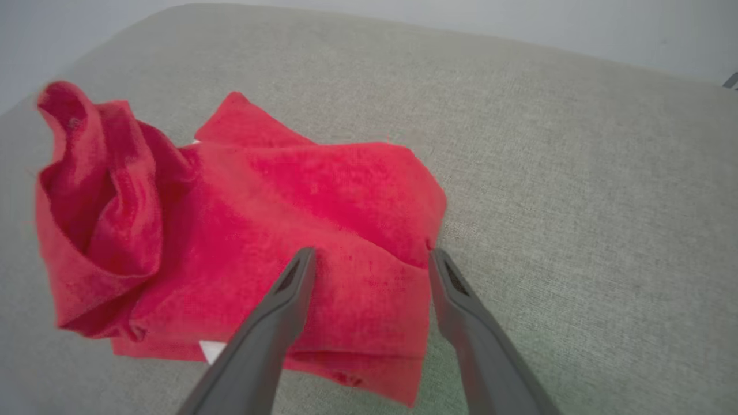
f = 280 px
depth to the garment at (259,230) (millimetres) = 127
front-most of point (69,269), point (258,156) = point (69,269)
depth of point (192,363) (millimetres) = 161
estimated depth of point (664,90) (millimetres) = 229
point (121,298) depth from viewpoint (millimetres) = 117
